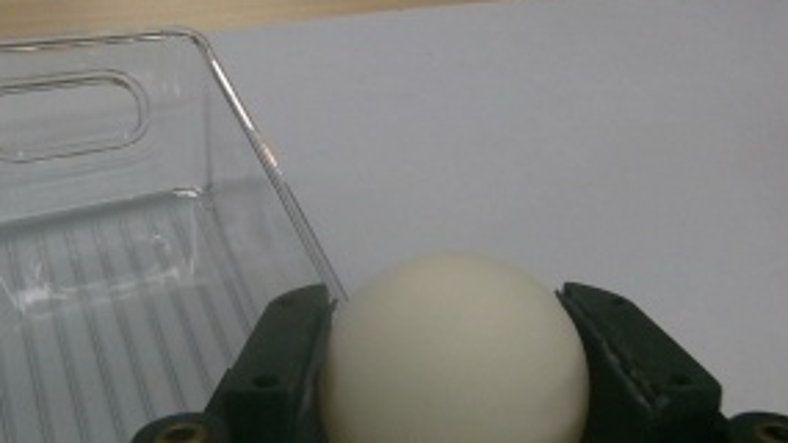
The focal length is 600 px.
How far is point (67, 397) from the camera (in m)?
0.20
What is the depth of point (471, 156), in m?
0.31
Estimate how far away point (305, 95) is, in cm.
31.1
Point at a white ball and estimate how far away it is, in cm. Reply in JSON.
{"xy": [454, 386], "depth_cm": 6.7}
